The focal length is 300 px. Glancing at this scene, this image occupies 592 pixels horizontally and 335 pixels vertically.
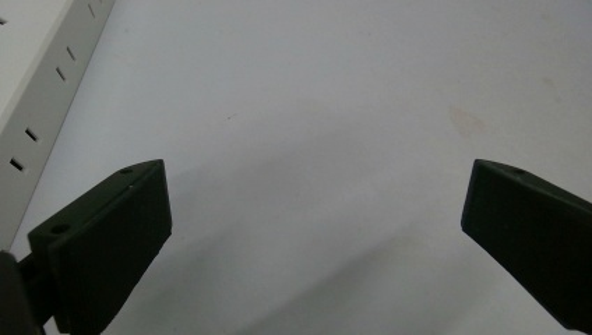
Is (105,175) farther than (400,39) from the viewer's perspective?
No

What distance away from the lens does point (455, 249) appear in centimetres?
12.6

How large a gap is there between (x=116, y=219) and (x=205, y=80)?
102 millimetres

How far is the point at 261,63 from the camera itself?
16.5 cm

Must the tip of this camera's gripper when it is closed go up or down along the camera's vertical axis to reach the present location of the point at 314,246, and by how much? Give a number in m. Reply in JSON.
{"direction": "down", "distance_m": 0.028}

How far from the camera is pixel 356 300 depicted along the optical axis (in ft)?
0.36

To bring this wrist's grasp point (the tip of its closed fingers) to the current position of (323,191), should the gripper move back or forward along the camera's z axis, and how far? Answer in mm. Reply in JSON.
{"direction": "forward", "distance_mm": 19}

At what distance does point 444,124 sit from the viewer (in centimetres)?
16.4

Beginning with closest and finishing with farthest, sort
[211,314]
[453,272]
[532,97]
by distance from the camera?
[211,314] → [453,272] → [532,97]

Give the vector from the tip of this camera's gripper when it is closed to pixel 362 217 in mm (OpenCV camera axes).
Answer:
(18, 19, 15)

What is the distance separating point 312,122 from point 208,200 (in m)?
0.06

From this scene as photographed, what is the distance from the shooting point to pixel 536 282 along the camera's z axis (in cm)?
6.9

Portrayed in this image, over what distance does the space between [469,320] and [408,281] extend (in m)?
0.03

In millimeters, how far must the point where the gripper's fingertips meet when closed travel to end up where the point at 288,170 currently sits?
25

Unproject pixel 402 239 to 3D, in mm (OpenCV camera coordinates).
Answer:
(44, 30, 125)

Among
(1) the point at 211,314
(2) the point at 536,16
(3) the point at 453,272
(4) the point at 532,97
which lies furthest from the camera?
(2) the point at 536,16

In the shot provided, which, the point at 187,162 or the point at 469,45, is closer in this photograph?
the point at 187,162

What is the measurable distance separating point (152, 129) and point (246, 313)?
8.6 cm

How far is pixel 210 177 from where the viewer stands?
12.5 centimetres

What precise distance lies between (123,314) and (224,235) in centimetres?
4.0

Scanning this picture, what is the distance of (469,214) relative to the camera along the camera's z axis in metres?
0.09

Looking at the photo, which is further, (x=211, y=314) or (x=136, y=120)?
(x=136, y=120)

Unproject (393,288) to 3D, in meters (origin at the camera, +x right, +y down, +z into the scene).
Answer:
(0.036, 0.045, 0.114)

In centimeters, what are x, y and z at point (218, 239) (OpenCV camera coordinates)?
(-2.9, 2.7, 11.2)

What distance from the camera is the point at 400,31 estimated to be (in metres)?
0.20

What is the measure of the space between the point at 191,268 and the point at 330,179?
0.07 metres

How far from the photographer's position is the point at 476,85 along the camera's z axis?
0.19m
